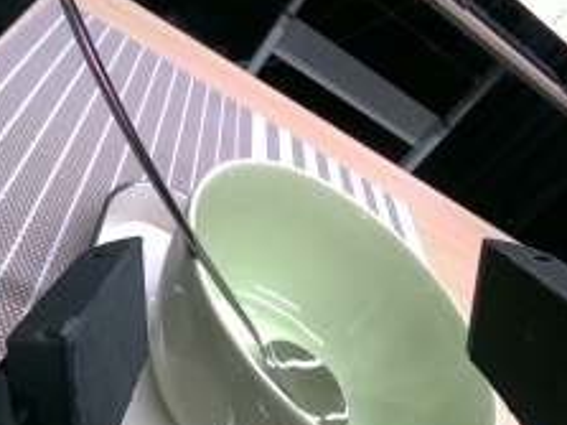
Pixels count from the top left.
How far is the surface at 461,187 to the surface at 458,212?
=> 225.0 cm
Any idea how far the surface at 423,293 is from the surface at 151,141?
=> 16.8 cm
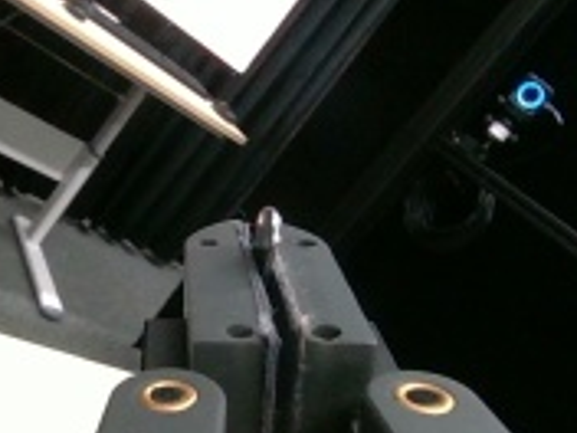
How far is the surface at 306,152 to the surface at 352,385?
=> 163.5 cm
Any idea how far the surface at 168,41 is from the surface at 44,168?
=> 55.6 cm
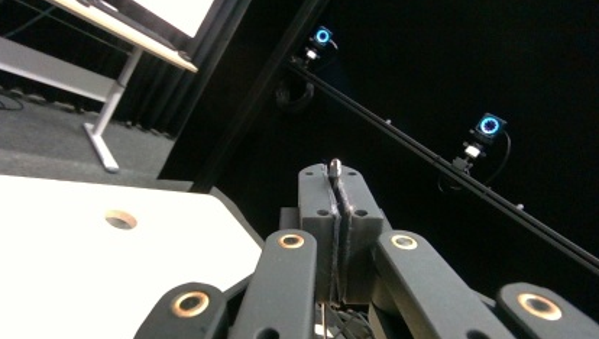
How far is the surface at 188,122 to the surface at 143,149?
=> 87.9 cm
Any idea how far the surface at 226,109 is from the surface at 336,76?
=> 58.8 cm
